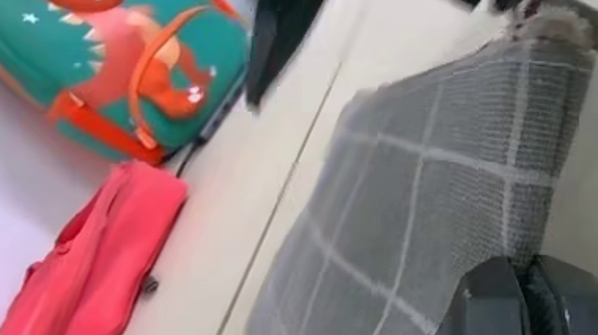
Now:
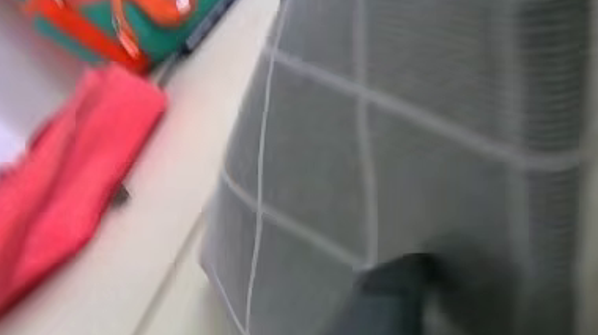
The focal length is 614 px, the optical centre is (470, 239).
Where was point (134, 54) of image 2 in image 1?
[151, 148]
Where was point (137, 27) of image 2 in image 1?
[153, 122]
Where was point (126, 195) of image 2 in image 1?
[154, 284]
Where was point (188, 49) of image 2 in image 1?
[203, 139]
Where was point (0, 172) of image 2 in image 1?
[32, 271]
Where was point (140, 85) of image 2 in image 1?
[164, 177]
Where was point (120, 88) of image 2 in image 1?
[146, 181]
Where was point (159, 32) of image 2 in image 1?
[174, 125]
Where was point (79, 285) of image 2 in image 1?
out of view
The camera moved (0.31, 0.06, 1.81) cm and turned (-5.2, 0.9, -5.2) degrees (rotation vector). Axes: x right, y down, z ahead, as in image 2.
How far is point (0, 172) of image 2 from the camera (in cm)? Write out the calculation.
In image 1: (32, 271)
Lens distortion: too large to triangulate
Depth ≈ 58.0 cm
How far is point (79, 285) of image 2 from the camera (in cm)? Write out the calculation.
In image 1: out of view, so can't triangulate
Depth ≈ 37.0 cm
